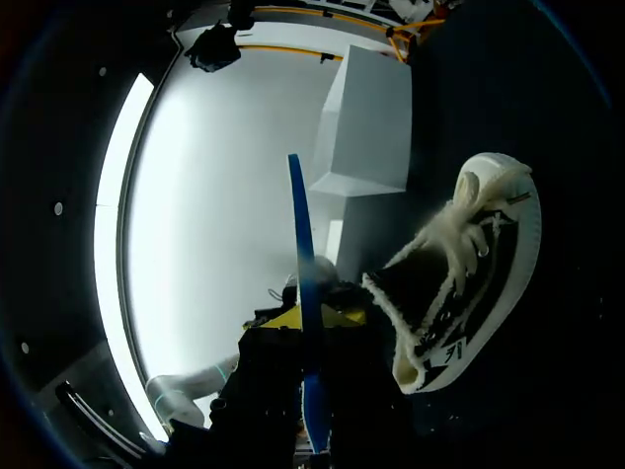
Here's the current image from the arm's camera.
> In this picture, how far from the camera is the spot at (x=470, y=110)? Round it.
17 cm.
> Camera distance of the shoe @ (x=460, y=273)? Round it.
11 cm.
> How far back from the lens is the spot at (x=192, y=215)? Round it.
146 cm.
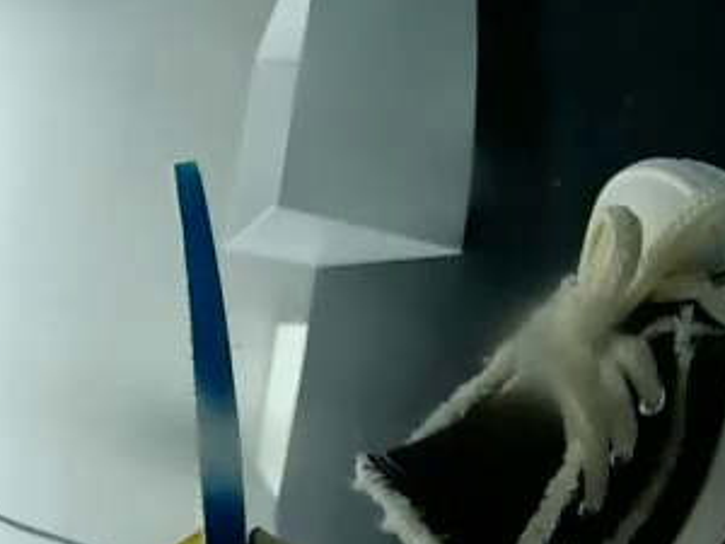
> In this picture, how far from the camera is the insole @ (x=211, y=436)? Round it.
9 cm.
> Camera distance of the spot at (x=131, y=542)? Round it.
135 cm.
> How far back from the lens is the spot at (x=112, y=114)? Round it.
142 cm.
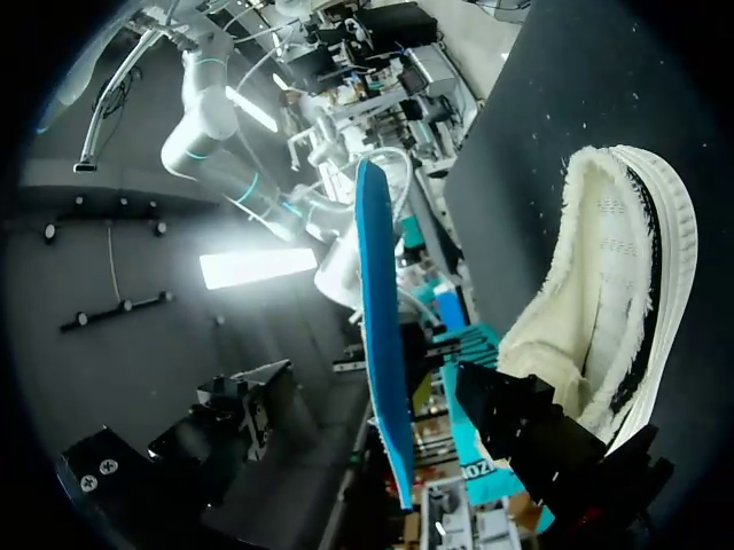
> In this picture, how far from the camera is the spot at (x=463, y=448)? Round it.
31 cm.
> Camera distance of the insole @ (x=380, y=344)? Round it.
10 cm.
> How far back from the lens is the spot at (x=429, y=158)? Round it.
317 cm.
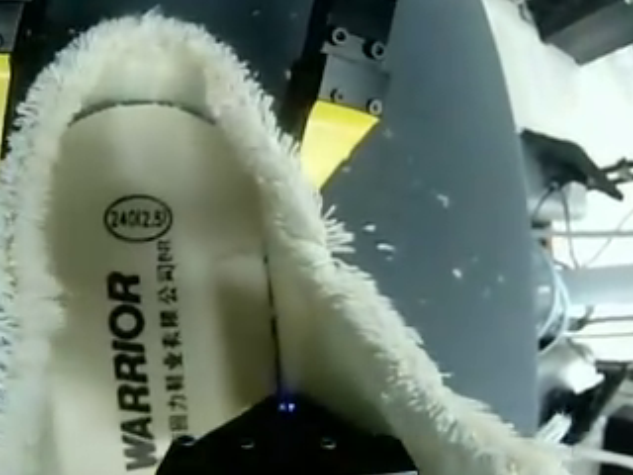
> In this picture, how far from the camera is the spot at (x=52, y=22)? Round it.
11 cm.
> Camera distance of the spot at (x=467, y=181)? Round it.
19 cm.
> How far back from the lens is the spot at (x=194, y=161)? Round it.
10 cm.
